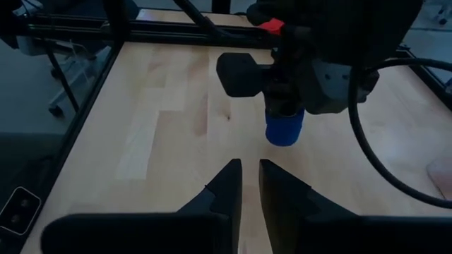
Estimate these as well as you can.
how much left or right till im lined up with the small blue cylinder
[A] 2.5 inches left
[B] 2.5 inches right
B
How far must the jaws travel forward to reach the level of the small blue cylinder?
[A] 14.6 inches
[B] 27.7 inches
[C] 7.7 inches
C
